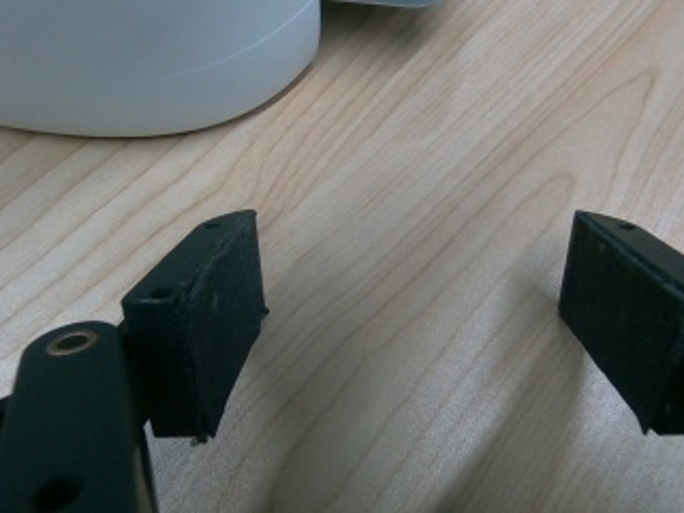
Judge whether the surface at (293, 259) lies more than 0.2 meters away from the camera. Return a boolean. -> false
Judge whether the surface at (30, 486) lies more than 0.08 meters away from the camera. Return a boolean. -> false
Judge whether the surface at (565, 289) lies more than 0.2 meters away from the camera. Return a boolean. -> false
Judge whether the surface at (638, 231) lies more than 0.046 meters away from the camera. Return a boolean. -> true
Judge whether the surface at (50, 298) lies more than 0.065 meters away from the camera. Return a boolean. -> true
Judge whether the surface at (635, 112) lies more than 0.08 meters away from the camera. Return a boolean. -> true
